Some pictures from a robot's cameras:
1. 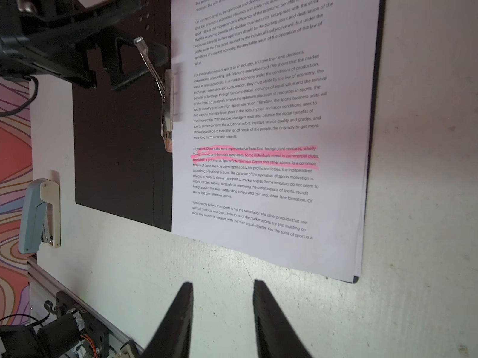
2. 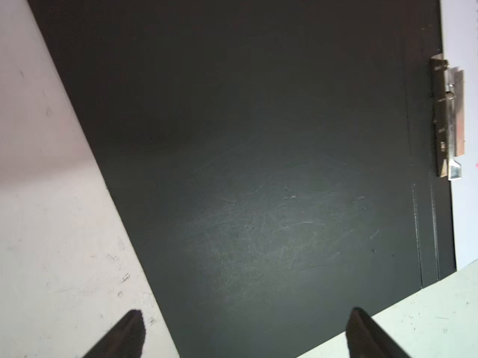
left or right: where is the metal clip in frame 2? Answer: right
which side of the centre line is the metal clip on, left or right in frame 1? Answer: left
